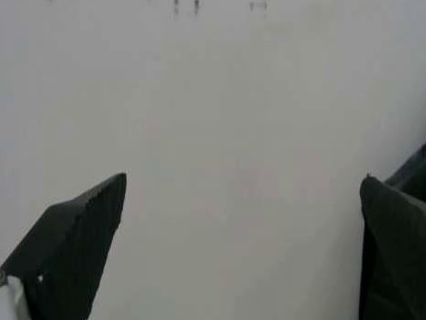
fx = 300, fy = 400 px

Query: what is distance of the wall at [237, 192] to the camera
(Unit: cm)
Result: About 46.5 centimeters from the camera.
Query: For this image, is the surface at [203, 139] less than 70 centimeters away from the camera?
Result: Yes.
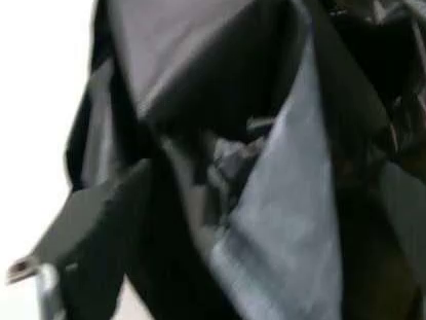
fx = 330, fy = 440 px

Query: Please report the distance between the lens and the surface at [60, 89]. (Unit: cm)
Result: Approximately 22.6 centimeters.
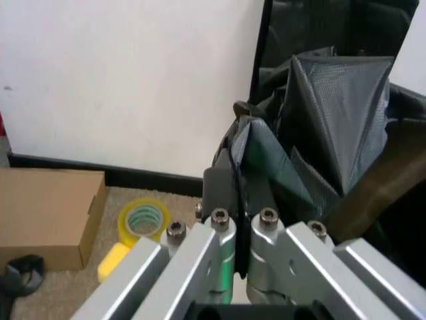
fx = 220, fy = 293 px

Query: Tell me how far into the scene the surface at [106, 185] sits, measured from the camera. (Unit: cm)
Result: Maybe 54.2 centimeters.
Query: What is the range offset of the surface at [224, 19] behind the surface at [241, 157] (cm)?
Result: Looks like 31.2 centimeters.
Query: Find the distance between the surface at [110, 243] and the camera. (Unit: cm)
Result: It's about 45.2 centimeters away.
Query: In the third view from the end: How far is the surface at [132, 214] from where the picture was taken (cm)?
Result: Roughly 45.6 centimeters.
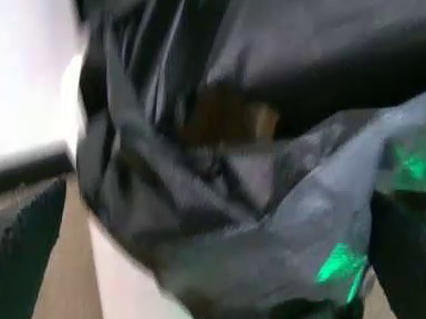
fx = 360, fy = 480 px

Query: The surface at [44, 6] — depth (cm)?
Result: 45.6 centimeters from the camera.
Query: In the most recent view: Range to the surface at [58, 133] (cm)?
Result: Around 51.8 centimeters.
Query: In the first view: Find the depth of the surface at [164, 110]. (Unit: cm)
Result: Close to 45.5 centimeters.
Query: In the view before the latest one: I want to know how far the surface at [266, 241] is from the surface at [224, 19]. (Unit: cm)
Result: About 42.7 centimeters.
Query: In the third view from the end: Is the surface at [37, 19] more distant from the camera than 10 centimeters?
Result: Yes.
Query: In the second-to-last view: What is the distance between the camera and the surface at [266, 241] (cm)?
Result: 8.9 centimeters, roughly.
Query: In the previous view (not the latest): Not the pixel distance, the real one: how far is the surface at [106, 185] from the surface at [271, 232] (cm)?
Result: I'd say 53.5 centimeters.
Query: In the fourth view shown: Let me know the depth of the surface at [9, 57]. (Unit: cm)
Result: I'd say 44.9 centimeters.
